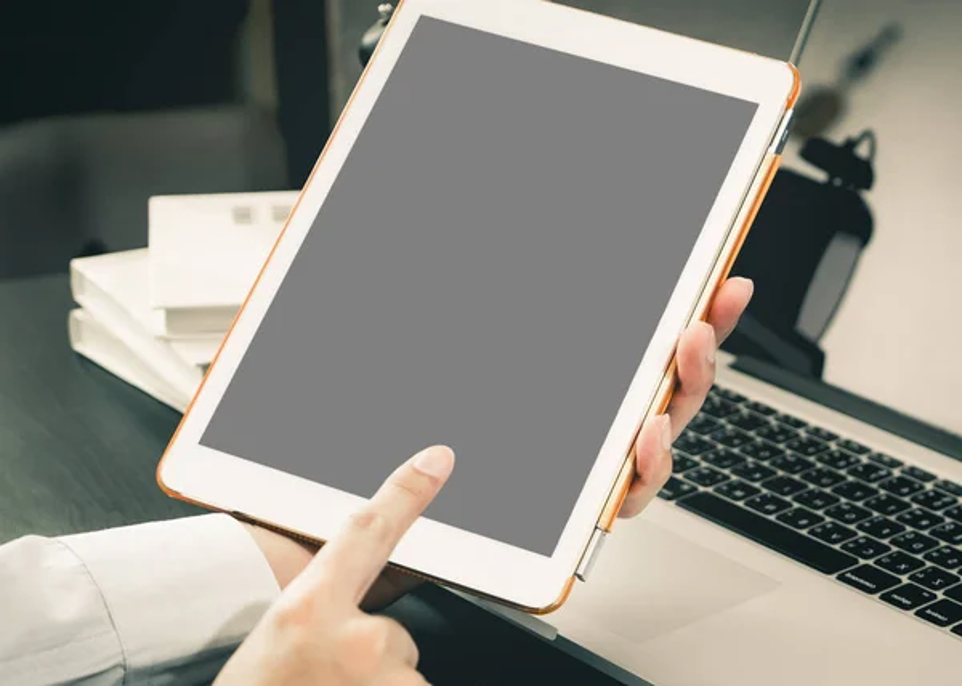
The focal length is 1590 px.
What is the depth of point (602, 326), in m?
0.65
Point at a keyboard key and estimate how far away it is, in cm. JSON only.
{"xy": [770, 532], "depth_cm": 72.0}
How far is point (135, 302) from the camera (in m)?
0.87
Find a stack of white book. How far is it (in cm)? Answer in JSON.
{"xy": [173, 289], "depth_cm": 84.5}
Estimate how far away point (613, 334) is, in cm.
64.9
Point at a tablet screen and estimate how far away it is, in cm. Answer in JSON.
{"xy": [485, 278], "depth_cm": 66.8}
